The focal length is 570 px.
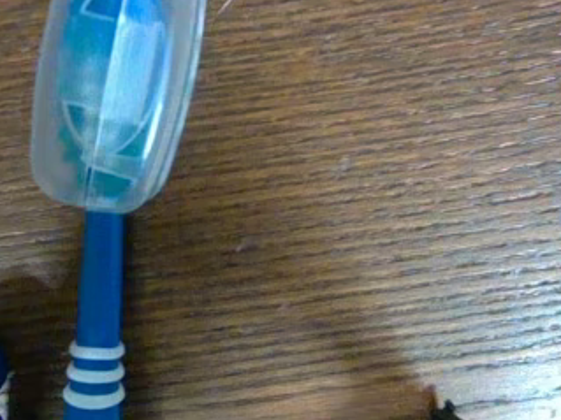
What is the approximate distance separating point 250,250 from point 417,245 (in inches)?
1.05

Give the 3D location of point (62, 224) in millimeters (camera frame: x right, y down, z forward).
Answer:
(-35, 2, 89)

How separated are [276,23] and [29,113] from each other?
0.040m

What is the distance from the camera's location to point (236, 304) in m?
0.093

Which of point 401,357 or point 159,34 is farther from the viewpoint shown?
point 401,357

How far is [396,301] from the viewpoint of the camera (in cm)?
9.5

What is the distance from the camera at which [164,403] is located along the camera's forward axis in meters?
0.094

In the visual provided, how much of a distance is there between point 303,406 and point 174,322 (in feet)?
0.086

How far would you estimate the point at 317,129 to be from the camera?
0.090 m

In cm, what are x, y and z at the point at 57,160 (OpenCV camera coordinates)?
(-2.7, -0.6, 6.7)

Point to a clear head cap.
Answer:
(122,65)

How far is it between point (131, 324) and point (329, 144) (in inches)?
1.70

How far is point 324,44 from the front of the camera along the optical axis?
0.088m

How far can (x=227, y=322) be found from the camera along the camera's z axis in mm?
93

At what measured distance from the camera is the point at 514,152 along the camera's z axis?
93mm

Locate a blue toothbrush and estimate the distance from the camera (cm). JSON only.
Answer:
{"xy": [97, 329], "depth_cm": 8.4}

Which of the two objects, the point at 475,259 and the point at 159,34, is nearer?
the point at 159,34

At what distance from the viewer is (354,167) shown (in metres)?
0.091
